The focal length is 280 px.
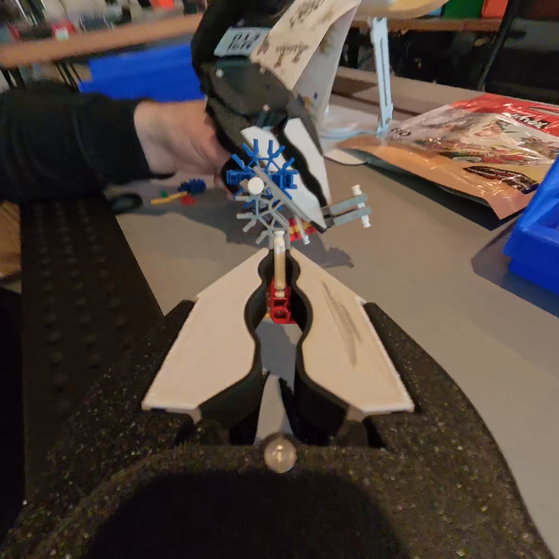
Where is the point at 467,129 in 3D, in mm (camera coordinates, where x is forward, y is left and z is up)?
(408, -279, 224)

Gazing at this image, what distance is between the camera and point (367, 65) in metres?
2.269

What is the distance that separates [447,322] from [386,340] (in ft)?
0.521

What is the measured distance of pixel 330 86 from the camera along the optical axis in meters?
0.321

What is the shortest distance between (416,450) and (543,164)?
411mm

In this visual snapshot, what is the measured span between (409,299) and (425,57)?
7.326 ft

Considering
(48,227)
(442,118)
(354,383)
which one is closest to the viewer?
(354,383)

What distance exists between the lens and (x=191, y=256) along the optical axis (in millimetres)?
289

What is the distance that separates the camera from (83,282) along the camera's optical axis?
9.72 inches

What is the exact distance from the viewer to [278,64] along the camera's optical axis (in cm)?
30.9

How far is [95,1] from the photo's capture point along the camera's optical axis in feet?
15.409

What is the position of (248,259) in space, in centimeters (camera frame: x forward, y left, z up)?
(11.9, 1.3, 0.8)

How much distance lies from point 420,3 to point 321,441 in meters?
0.382

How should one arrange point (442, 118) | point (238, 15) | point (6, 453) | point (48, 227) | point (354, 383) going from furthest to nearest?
point (442, 118)
point (48, 227)
point (6, 453)
point (238, 15)
point (354, 383)

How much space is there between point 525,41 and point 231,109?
58.27 inches

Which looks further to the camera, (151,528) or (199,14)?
(199,14)

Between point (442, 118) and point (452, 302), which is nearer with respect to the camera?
point (452, 302)

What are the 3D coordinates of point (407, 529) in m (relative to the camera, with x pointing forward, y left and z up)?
(0.043, -0.020, -0.039)

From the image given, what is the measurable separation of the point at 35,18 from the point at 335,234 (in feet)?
14.389

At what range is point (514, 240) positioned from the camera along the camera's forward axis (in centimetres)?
19.9

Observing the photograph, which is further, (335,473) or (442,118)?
(442,118)

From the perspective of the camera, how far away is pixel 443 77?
174.0cm

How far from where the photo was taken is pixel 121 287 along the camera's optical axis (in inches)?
9.40
